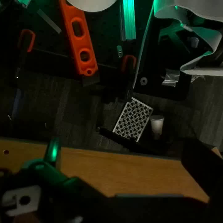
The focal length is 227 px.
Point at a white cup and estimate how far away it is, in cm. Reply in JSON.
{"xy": [156, 123], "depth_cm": 154.4}
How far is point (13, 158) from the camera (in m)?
0.431
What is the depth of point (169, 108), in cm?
162.7
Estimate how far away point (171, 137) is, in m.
1.665
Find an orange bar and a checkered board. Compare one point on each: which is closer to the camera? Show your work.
Orange bar: at (83, 42), depth ≈ 46.1 cm
Checkered board: at (134, 120), depth ≈ 155.3 cm
Comparison: 46.1 < 155.3
Answer: orange bar
